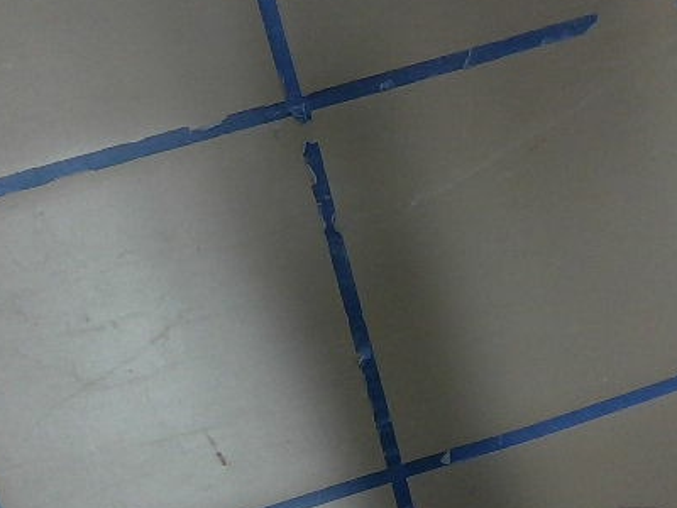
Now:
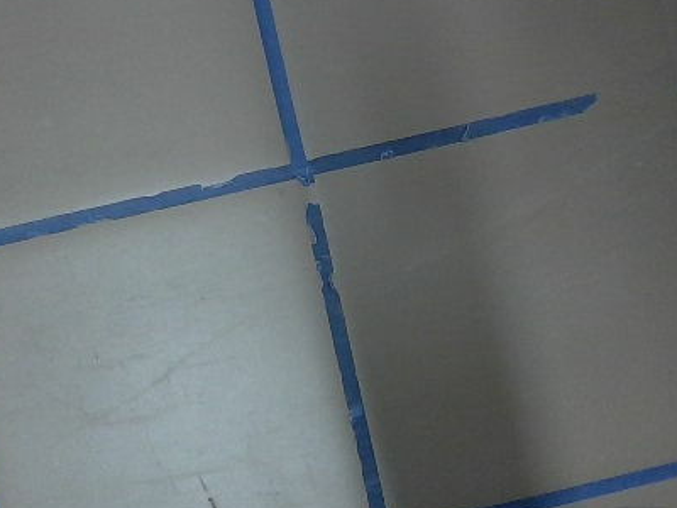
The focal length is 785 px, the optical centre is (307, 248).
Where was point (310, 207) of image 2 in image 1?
[308, 146]
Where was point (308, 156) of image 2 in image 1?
[304, 91]
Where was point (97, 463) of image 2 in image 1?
[96, 429]
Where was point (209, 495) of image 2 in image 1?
[217, 450]
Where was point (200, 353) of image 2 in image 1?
[199, 306]
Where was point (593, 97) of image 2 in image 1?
[593, 17]
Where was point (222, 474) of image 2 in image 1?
[229, 429]
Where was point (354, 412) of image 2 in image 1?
[363, 354]
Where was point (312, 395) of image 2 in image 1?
[318, 341]
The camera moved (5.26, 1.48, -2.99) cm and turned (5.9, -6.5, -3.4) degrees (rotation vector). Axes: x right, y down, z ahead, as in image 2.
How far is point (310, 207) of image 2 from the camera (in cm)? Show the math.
Same point in image 1: (308, 146)
Lens distortion: small
Corrected for the turn = (308, 146) rotated by (-5.9, 6.5, 3.4) degrees = (401, 230)
Shift in x = 401 - 310 = 91 px
Pixels from centre = 401 - 307 = 94 px
Depth = (focal length * move right - pixels from centre * move ahead) / shift = (785 * 5.26 - 94 * (-2.99)) / 91 = (4129.1 - (-281.06)) / 91 = 4410.16 / 91 = 48.5 cm
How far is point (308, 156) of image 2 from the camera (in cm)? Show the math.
Same point in image 1: (304, 91)
Lens distortion: small
Corrected for the turn = (304, 91) rotated by (-5.9, 6.5, 3.4) degrees = (400, 176)
Shift in x = 400 - 308 = 92 px
Pixels from centre = 400 - 307 = 93 px
Depth = (focal length * move right - pixels from centre * move ahead) / shift = (785 * 5.26 - 93 * (-2.99)) / 92 = (4129.1 - (-278.07)) / 92 = 4407.17 / 92 = 47.9 cm
